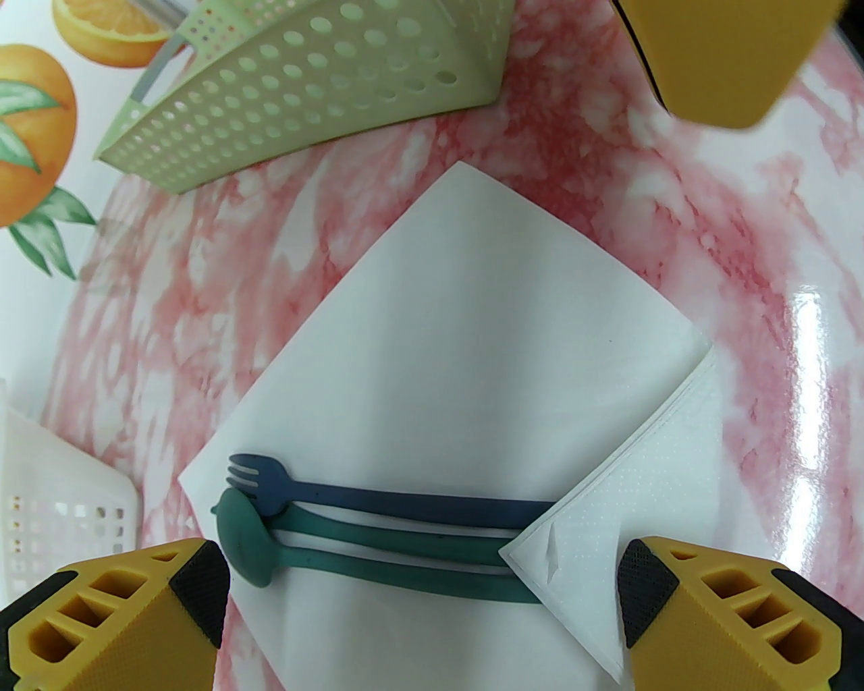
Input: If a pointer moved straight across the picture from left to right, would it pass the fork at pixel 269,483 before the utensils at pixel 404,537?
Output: yes
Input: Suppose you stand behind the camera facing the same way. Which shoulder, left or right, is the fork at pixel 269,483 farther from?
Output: right
